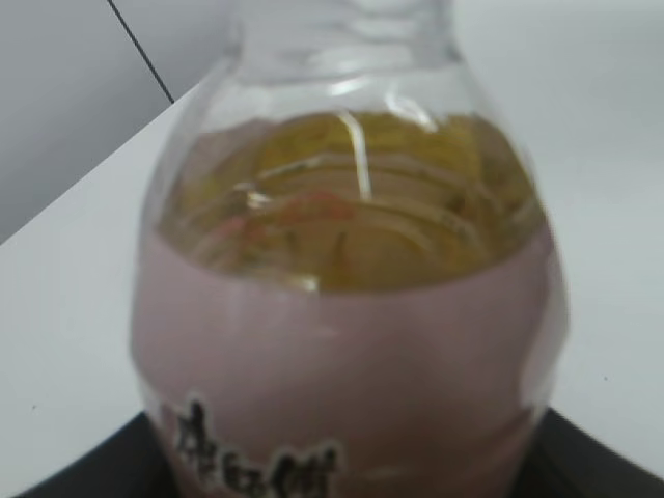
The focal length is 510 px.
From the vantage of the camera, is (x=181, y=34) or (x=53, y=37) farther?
(x=181, y=34)

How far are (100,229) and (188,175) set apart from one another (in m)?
0.076

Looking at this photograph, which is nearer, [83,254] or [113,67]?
[83,254]

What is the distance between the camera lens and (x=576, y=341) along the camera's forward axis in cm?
22.0

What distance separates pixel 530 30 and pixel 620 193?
18.5 cm

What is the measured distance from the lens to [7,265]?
380 mm

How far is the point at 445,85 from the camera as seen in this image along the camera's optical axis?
40.5cm

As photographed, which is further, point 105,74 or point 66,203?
point 105,74

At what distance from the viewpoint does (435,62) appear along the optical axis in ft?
1.403

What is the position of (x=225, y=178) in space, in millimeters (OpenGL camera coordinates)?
(-81, 41, -389)

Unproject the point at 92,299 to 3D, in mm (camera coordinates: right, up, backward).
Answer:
(-152, -43, -327)

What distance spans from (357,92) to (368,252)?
0.164 metres

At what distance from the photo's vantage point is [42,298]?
342 millimetres

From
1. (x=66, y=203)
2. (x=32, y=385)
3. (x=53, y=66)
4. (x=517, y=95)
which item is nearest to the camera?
(x=32, y=385)

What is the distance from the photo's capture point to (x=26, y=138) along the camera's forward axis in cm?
47.8

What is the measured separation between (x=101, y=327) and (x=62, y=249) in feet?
0.319

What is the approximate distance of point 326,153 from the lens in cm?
38.1

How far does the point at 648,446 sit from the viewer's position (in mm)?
186

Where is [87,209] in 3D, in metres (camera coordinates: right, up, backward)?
(-0.190, 0.018, -0.400)

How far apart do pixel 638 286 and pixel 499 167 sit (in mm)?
131

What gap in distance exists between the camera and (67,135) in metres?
0.506

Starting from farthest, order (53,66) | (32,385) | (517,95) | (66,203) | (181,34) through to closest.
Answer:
1. (181,34)
2. (53,66)
3. (66,203)
4. (517,95)
5. (32,385)

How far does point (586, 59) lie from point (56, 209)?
16.18 inches
